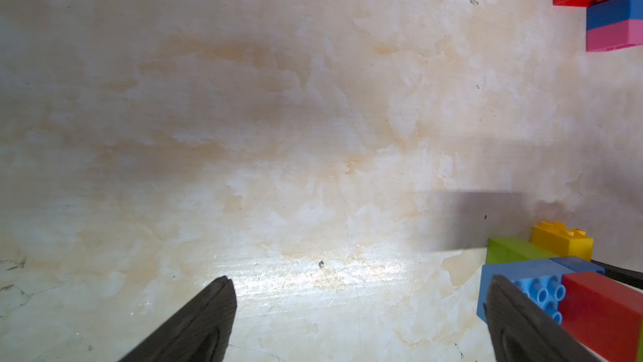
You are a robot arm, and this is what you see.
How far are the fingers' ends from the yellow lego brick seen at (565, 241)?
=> 21.0 centimeters.
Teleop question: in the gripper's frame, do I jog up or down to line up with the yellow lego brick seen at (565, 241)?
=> Down.
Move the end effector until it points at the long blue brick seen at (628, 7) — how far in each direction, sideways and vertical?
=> 22.8 centimeters to the right and 8.3 centimeters up.
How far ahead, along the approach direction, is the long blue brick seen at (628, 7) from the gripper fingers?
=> 18.3 centimeters.
